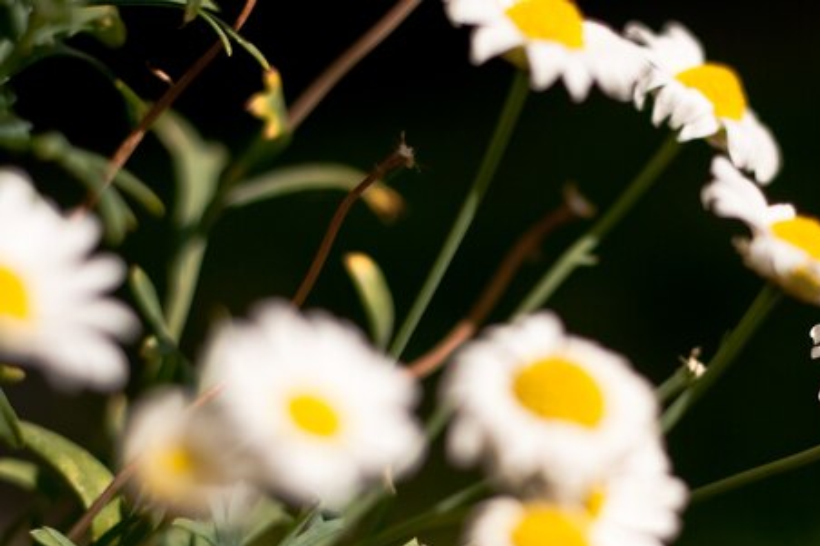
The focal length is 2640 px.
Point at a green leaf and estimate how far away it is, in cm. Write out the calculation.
Location: (75, 472)
Edge pixels: (26, 421), (118, 521)
Apparent span = √((118 - 26)² + (521 - 421)²) = 136 px
Physical span ≈ 2.4 cm
Depth = focal length × physical span / apparent span = 2640 × 2.4 / 136 = 46.6 cm
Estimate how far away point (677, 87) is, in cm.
45.9
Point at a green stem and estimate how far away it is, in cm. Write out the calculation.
Location: (467, 211)
Edge pixels: (398, 356), (525, 73)
Apparent span = √((525 - 398)² + (356 - 73)²) = 310 px
Physical span ≈ 5.2 cm
Depth = focal length × physical span / apparent span = 2640 × 5.2 / 310 = 44.3 cm
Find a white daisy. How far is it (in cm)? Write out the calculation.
Location: (312, 403)
Edge pixels: (220, 331), (401, 472)
Apparent span = √((401 - 220)² + (472 - 331)²) = 229 px
Physical span ≈ 2.9 cm
Depth = focal length × physical span / apparent span = 2640 × 2.9 / 229 = 33.4 cm
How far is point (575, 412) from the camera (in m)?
0.353
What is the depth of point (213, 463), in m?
0.336
